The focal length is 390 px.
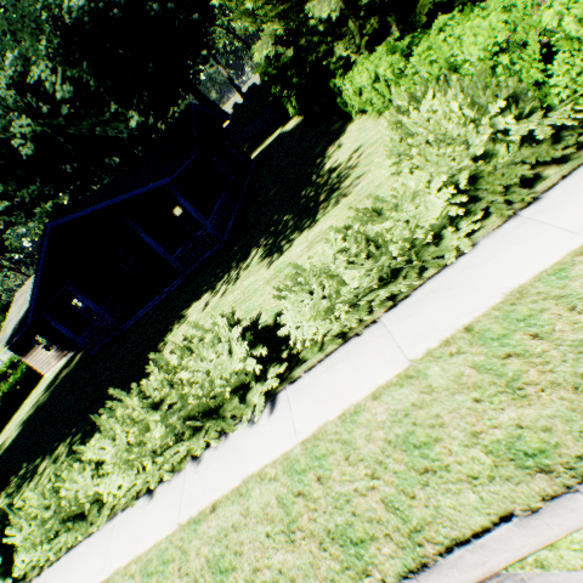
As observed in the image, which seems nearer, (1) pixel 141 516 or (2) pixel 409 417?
(2) pixel 409 417

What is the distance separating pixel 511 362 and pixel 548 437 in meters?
0.82

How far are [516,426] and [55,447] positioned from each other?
14581 mm

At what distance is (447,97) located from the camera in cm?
674

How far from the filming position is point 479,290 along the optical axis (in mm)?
4878

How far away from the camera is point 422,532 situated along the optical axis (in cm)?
336

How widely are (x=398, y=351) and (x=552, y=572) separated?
2.55 metres

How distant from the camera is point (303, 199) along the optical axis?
13375 millimetres

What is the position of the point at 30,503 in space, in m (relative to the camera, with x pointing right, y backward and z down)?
(-5.16, -7.24, 4.18)

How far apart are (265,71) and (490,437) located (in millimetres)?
30116

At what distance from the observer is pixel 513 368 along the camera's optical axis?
388 centimetres

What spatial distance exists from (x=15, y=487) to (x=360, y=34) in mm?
20200

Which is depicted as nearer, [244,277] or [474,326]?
[474,326]

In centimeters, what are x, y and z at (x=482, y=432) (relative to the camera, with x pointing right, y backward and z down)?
(167, -363, 125)

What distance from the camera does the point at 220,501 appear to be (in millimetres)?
5246

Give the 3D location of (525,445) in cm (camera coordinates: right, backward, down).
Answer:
(186, -334, 124)

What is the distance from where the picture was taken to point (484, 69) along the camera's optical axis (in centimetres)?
691

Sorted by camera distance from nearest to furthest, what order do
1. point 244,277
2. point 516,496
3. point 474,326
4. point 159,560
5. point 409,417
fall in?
point 516,496
point 409,417
point 474,326
point 159,560
point 244,277

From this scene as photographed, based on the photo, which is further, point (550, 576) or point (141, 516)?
point (141, 516)

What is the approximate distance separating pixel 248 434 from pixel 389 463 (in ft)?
8.35

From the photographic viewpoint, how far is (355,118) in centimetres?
1663

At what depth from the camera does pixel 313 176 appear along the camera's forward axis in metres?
14.6

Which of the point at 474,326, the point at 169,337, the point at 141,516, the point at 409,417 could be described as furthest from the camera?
the point at 169,337
